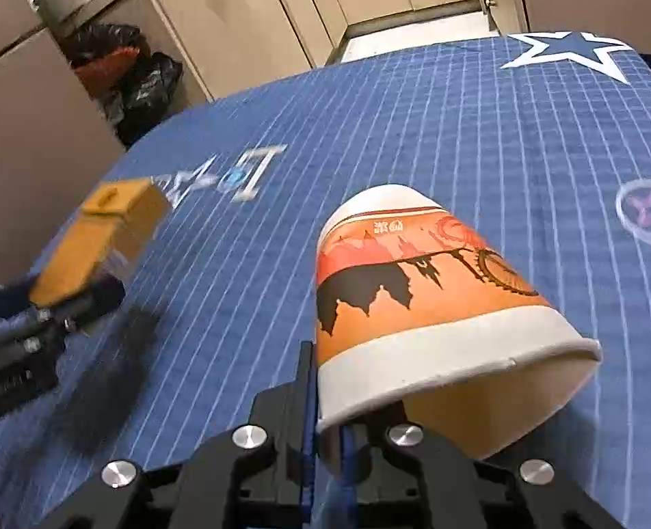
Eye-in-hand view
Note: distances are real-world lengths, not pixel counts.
Question: Next, the distance between the spot at pixel x=314, y=109 and the spot at pixel x=331, y=331.
Answer: Just about 27.5 centimetres.

Question: what's the real distance the spot at pixel x=208, y=303 to the spot at pixel x=581, y=393
Answer: 18.4 centimetres

Question: Please compute the straight-line distance between the spot at pixel x=540, y=17 and the spot at pixel x=262, y=350.
Answer: About 86.0 centimetres, straight-line.

Question: What's the z-distance of the spot at pixel x=581, y=393 from the camera?
Answer: Its depth is about 11.8 centimetres.

Question: Which of these two is further from the camera: the spot at pixel x=314, y=109, the spot at pixel x=540, y=17?
Answer: The spot at pixel x=540, y=17, by depth.

Question: Please tell me the depth of the spot at pixel x=602, y=436 as seen from the camera.
Answer: That's 10.5 centimetres.

